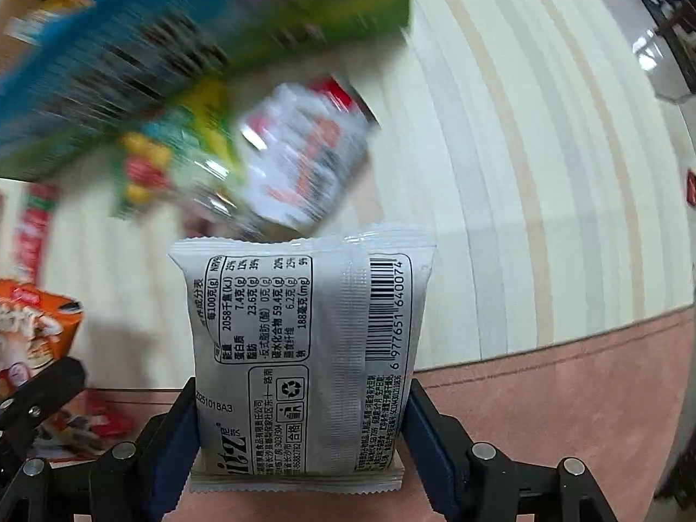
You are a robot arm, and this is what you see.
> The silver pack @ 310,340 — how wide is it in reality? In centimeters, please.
6.5 cm
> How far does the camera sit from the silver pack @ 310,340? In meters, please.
0.093 m from the camera.
